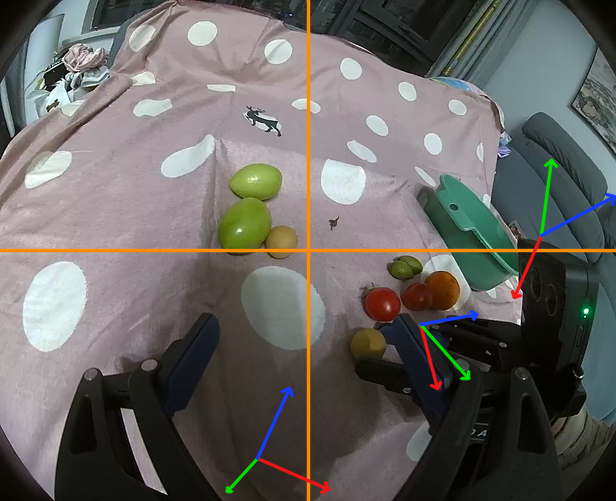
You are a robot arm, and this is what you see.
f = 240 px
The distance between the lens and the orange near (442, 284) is 21.5 cm.
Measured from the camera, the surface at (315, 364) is 14.6 cm away.
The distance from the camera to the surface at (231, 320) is 13.2 cm.
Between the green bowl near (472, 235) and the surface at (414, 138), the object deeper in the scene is the surface at (414, 138).
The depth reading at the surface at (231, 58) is 37.7 cm.
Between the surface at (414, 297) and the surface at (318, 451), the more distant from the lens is the surface at (414, 297).
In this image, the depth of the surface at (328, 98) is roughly 49.8 cm.
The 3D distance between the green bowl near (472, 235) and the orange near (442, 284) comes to 8.7 cm.
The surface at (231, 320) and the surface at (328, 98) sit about 56.8 cm from each other.
